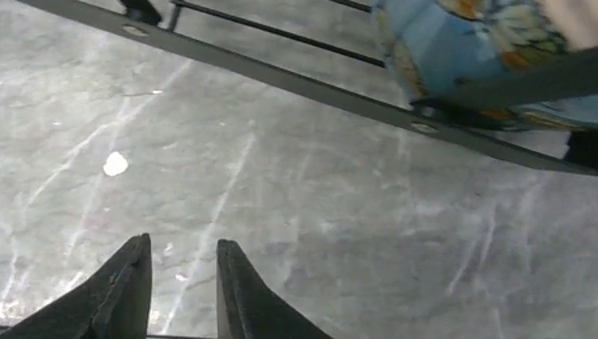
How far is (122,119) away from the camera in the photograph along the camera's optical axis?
0.234m

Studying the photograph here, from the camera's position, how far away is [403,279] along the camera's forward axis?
0.804 feet

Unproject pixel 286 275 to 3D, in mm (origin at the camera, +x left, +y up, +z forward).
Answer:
(6, -44, 242)

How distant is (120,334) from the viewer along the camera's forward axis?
0.103 meters

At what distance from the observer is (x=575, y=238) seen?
24.9 cm

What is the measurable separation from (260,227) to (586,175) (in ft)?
0.426

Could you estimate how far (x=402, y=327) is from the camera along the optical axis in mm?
246

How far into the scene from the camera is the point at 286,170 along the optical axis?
0.786 ft

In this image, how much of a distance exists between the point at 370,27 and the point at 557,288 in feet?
0.423

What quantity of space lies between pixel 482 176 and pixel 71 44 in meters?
0.176

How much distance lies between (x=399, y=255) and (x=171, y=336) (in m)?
0.101

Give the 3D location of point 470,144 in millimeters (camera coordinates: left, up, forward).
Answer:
(-66, 10, 241)

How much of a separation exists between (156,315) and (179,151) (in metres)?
0.070

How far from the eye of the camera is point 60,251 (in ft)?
0.769

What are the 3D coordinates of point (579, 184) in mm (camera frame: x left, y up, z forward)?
(-109, -6, 248)

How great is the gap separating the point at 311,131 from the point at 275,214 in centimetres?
3.7

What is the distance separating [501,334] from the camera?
24.9 centimetres

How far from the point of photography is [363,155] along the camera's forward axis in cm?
24.1
